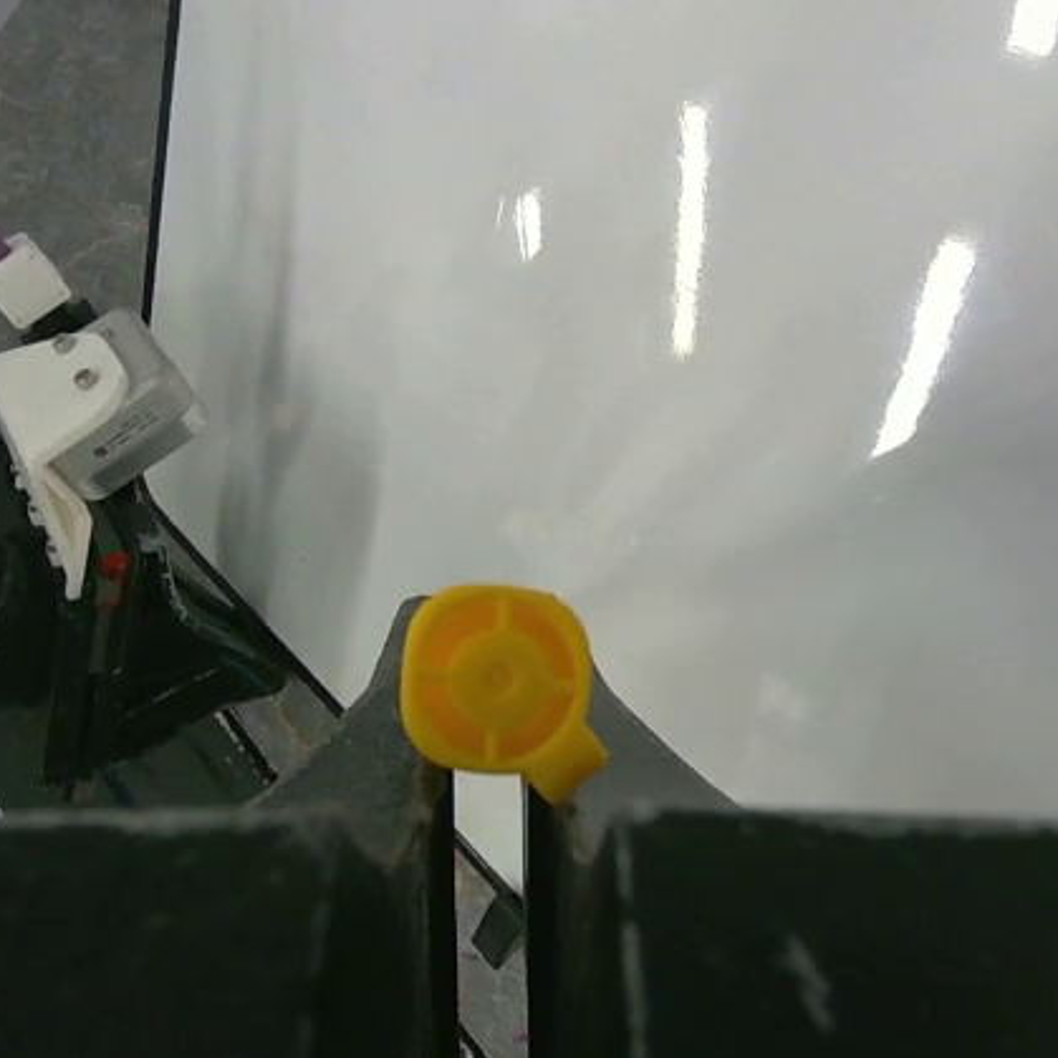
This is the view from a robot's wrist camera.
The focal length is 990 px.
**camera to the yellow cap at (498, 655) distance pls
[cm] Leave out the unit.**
8

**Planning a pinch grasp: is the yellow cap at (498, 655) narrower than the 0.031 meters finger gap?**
yep

